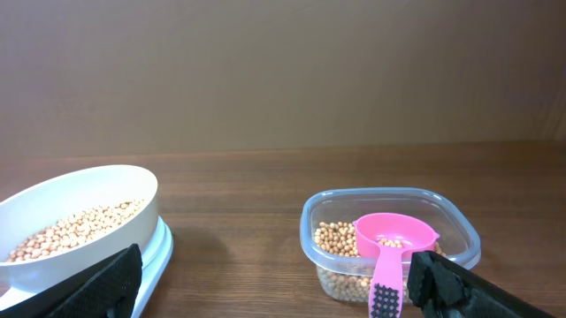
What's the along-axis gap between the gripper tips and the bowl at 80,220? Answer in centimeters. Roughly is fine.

approx. 21 centimeters

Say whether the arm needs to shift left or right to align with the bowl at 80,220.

left

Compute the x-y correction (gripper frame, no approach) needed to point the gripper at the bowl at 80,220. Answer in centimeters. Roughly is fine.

left 25 centimeters, then down 14 centimeters

